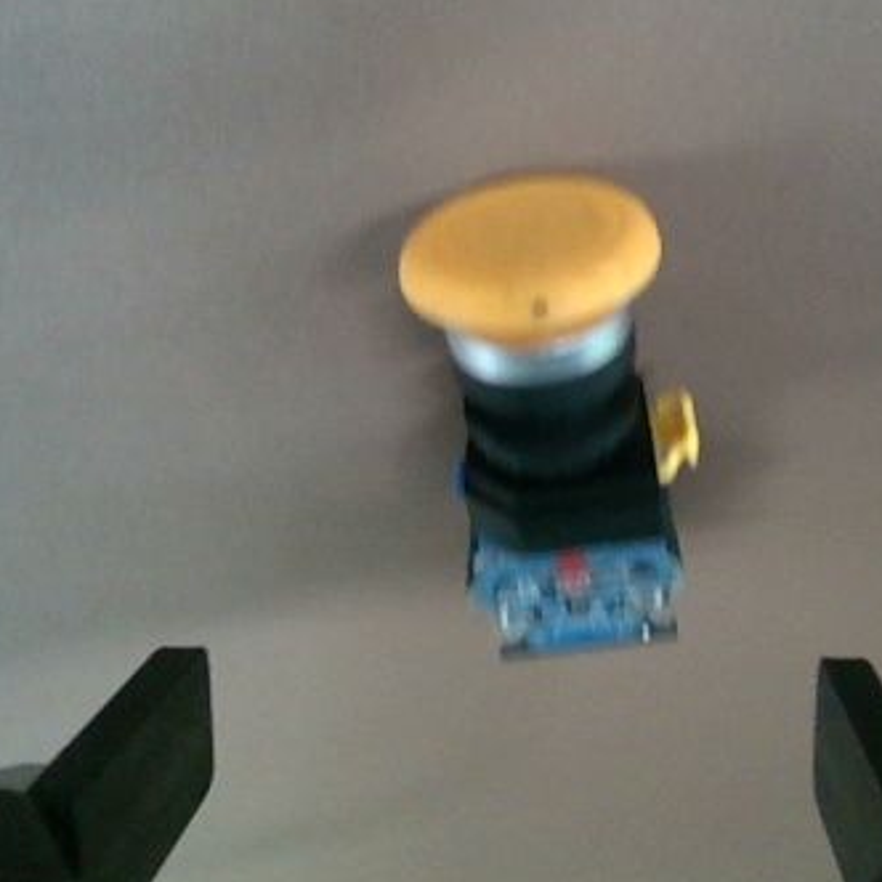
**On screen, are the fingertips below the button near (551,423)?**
Yes.

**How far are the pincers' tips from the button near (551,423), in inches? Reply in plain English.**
The distance separating the button near (551,423) from the fingertips is 1.9in.

